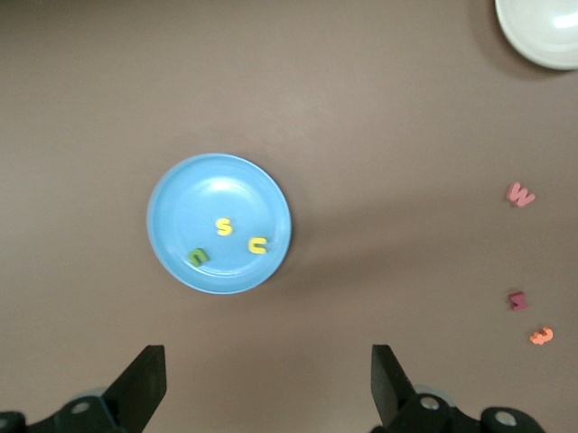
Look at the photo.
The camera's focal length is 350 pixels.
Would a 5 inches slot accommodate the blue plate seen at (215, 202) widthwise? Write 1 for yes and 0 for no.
0

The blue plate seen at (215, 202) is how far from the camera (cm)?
Approximately 49.4 centimeters

